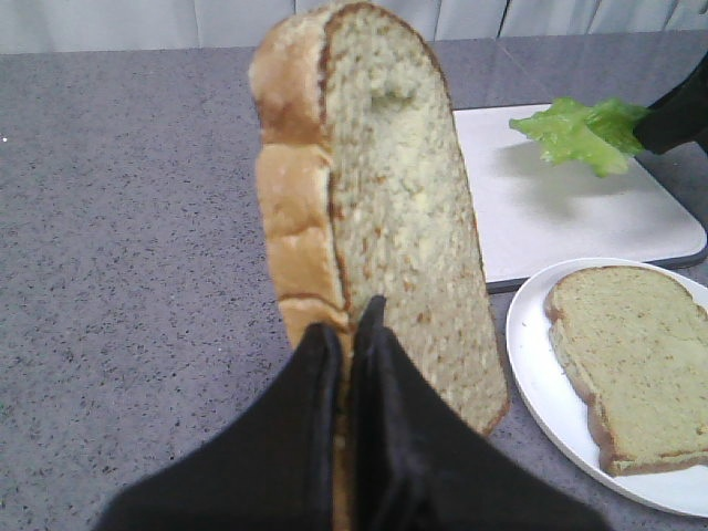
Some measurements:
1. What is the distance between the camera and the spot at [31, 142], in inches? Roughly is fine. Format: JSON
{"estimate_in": 20}
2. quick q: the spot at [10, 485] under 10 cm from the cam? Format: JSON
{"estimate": false}
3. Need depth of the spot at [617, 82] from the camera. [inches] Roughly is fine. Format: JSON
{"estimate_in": 27}
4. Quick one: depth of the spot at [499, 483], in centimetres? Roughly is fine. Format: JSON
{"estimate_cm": 7}
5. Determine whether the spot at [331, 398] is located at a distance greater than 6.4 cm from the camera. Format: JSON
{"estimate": true}
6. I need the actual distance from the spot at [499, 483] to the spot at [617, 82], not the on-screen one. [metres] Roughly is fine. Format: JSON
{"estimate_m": 0.72}
